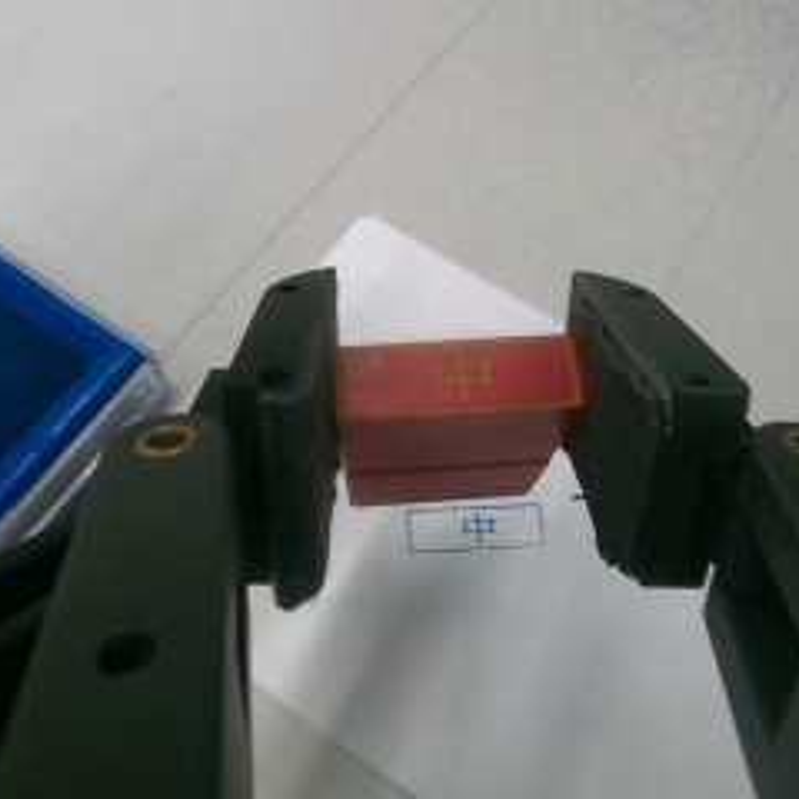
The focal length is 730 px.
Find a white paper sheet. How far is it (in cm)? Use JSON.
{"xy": [507, 674], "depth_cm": 14.7}
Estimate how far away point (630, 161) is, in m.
0.204
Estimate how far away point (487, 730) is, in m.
0.142
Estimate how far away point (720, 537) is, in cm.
8.2
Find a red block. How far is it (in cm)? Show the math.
Pixel: (457, 411)
Endpoints: (341, 427), (580, 411)
Size in pixels = √((580 − 341)² + (427 − 411)²) = 240 px
Actual size ≈ 3.2 cm
Depth = focal length × actual size ÷ size in pixels = 730 × 3.2 ÷ 240 = 9.7 cm
